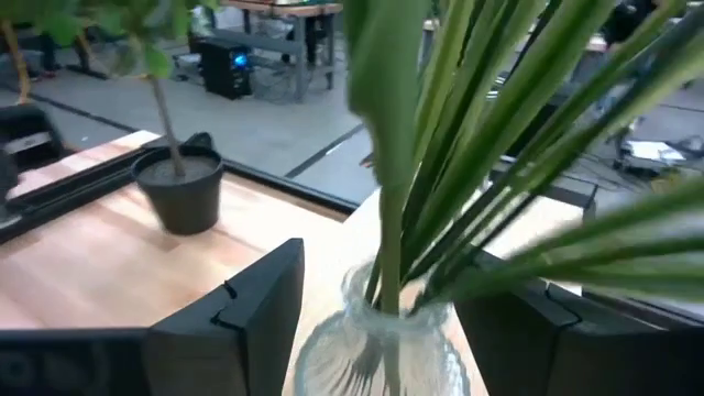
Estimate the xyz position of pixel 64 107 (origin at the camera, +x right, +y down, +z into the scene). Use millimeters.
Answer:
(-2543, -785, 3153)

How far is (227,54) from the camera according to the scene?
337.9 centimetres

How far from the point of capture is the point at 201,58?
3.536 m

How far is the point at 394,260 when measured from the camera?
8.7cm

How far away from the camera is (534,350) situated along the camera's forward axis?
0.067 metres

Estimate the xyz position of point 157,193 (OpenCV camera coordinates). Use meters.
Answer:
(-0.253, -0.003, 0.468)

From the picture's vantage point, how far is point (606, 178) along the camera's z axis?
247.1 cm

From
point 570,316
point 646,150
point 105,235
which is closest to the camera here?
point 570,316

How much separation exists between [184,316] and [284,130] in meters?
3.058

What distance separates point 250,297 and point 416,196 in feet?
0.140

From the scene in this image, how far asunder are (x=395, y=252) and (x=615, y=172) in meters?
3.124

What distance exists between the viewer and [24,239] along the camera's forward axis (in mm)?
499

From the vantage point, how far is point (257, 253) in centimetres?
50.3

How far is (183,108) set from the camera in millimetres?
3301

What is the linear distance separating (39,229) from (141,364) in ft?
2.132

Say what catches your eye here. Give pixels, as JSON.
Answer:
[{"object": "ribbed vase", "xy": [380, 358]}]

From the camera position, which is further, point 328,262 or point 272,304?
point 328,262

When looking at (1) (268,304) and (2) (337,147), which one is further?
(2) (337,147)
